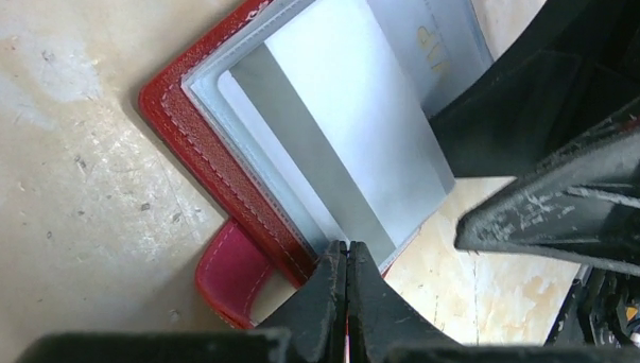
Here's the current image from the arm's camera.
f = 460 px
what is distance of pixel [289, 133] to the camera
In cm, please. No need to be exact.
13 centimeters.
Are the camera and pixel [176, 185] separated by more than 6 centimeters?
Yes.
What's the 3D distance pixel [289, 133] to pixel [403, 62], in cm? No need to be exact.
6 centimeters.
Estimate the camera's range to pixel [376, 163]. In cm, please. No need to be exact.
15 centimeters.
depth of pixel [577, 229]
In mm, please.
142 millimeters.
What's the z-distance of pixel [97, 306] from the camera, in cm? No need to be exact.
11 centimeters.
